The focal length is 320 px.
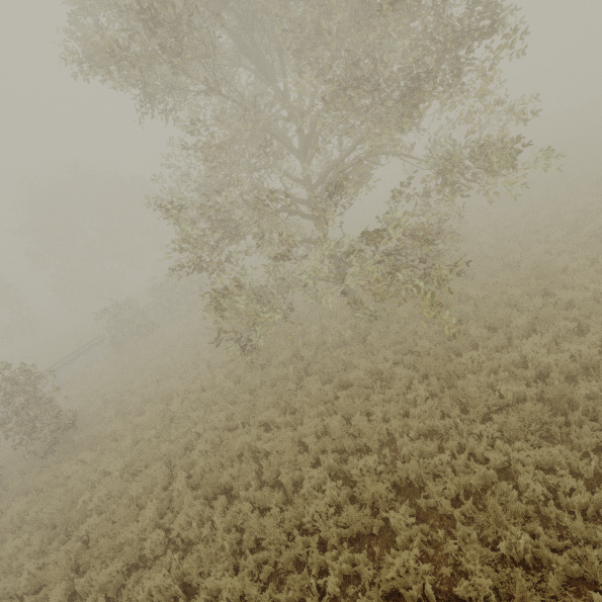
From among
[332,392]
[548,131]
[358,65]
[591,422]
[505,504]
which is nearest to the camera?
[505,504]

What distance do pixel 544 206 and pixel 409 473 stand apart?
49.7 ft

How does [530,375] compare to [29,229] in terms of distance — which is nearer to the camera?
[530,375]

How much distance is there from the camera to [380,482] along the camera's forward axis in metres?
6.45

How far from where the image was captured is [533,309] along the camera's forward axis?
31.8 ft

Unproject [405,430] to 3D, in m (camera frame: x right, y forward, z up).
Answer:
(2.47, 7.75, -3.10)

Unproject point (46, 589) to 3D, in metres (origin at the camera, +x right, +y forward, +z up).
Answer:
(-5.91, 7.22, -6.67)

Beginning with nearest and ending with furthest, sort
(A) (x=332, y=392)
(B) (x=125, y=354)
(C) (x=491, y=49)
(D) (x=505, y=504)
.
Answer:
(D) (x=505, y=504), (C) (x=491, y=49), (A) (x=332, y=392), (B) (x=125, y=354)

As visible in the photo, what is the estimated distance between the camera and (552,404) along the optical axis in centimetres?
703

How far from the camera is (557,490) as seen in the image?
5.71 m

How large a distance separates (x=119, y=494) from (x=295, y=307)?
10423 millimetres

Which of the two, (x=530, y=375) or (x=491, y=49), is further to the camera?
(x=530, y=375)

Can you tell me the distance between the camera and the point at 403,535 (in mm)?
5617

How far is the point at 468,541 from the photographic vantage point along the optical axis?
523cm

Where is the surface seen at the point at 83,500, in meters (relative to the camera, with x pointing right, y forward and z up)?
(-6.46, 9.32, -5.91)

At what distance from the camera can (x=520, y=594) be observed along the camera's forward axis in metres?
4.47

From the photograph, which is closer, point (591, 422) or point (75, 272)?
point (591, 422)

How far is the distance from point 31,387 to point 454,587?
1390cm

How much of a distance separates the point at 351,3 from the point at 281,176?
4626mm

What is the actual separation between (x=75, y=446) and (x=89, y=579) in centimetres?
682

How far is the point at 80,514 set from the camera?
28.7 ft

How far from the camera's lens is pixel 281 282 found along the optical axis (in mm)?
11339

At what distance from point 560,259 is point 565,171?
12224 millimetres
